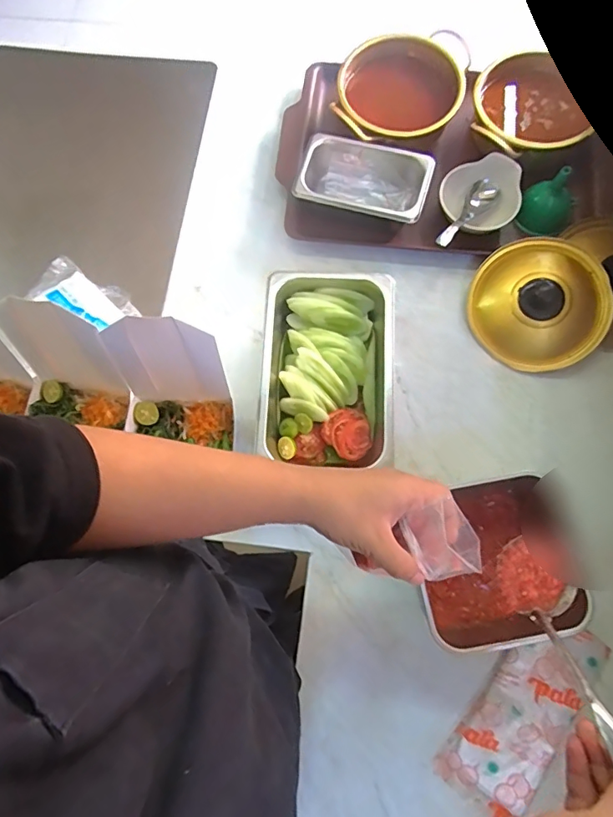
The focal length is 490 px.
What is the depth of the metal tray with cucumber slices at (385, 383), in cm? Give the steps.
Opposite edges: (355, 273), (356, 467)
Actual size ≈ 24.5 cm
Apparent size = √((356 - 355)² + (467 - 273)²) = 194 px
Depth = focal length · actual size / apparent size = 490 · 24.5 / 194 = 61.9 cm
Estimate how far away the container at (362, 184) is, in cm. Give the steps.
Opposite edges: (301, 164), (428, 193)
Actual size ≈ 18.2 cm
Apparent size = √((428 - 301)² + (193 - 164)²) = 130 px
Depth = focal length · actual size / apparent size = 490 · 18.2 / 130 = 68.6 cm
